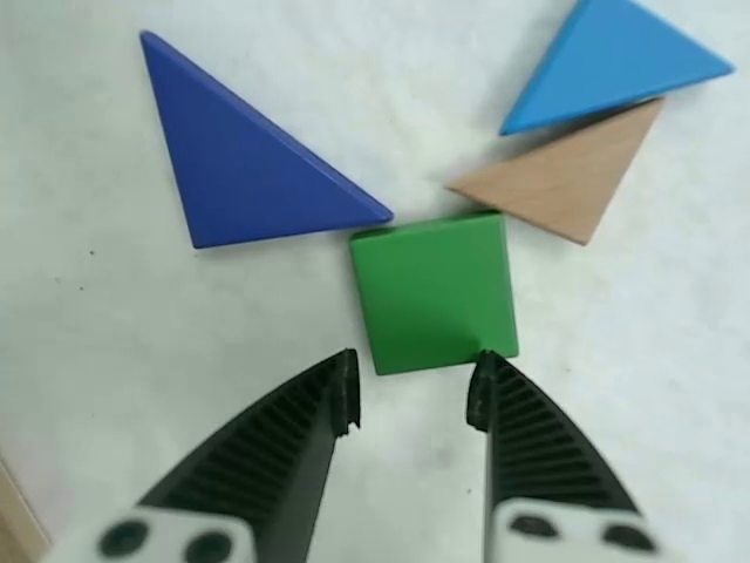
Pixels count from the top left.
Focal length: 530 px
- the green square aperture needed: 0.035 metres
- range to the light blue triangle @ x=615, y=60: 0.103 metres
- the plain wooden triangle @ x=568, y=170 ↔ the light blue triangle @ x=615, y=60 distance: 0.022 metres
